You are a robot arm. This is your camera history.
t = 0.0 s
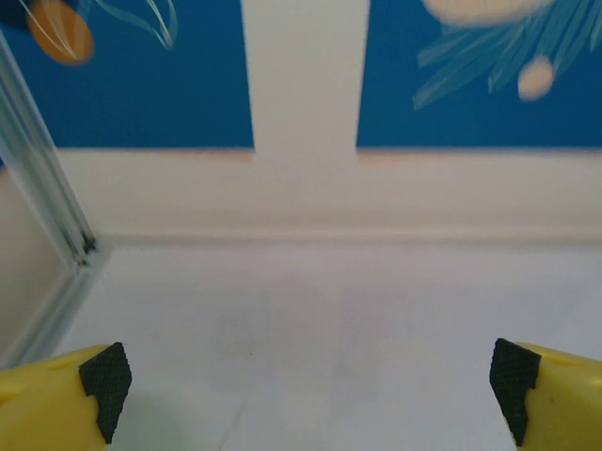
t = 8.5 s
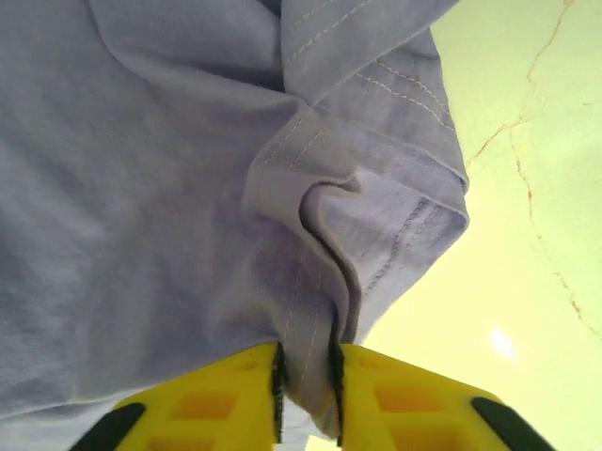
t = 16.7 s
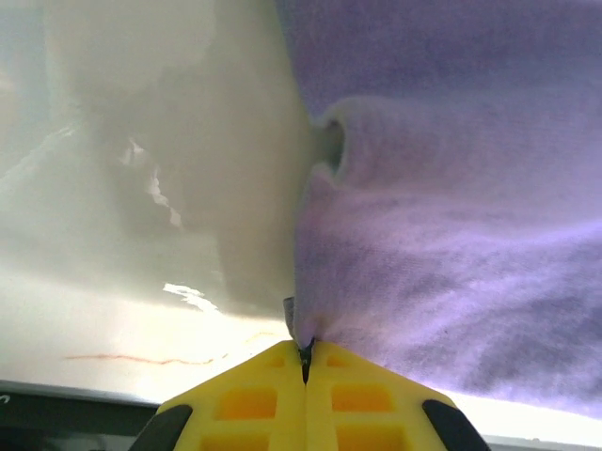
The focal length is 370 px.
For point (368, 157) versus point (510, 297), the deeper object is point (510, 297).
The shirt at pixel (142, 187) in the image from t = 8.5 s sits 12.6 cm from the camera.
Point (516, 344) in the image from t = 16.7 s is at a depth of 10.5 cm.
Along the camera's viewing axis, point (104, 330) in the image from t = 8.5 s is 13.4 cm out.
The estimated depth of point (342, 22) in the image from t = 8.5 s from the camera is 10.8 cm.
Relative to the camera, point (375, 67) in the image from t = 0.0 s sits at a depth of 39.4 cm.
